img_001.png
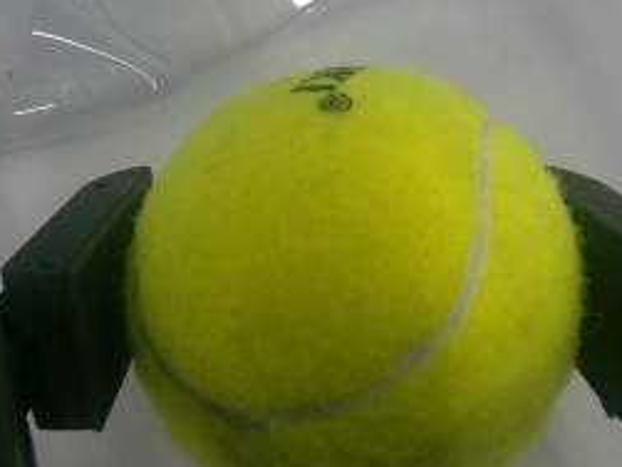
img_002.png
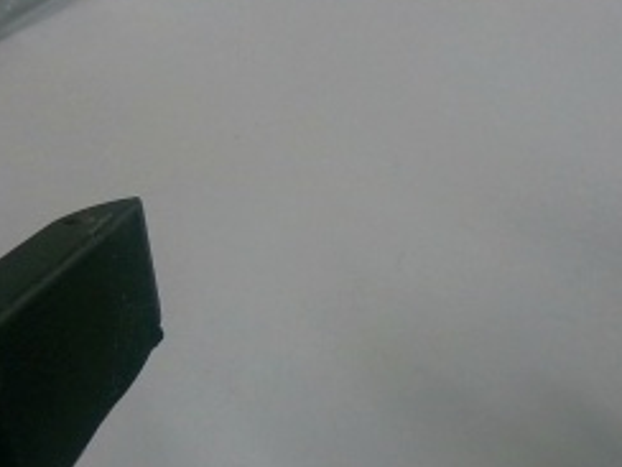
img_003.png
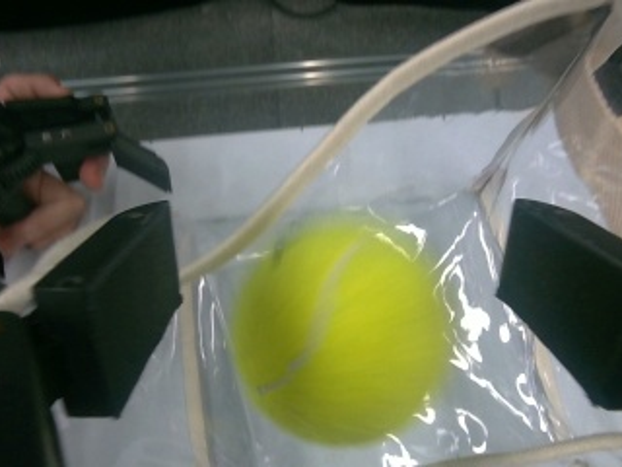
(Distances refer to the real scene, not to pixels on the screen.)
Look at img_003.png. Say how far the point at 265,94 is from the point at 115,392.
128.3 cm
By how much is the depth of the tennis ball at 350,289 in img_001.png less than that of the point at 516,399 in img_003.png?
23.0 cm
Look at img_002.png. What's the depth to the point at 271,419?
14.9 cm
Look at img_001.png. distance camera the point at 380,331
6.1 cm
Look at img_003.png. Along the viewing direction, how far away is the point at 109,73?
130.1 cm
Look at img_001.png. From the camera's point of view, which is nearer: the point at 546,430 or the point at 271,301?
the point at 271,301
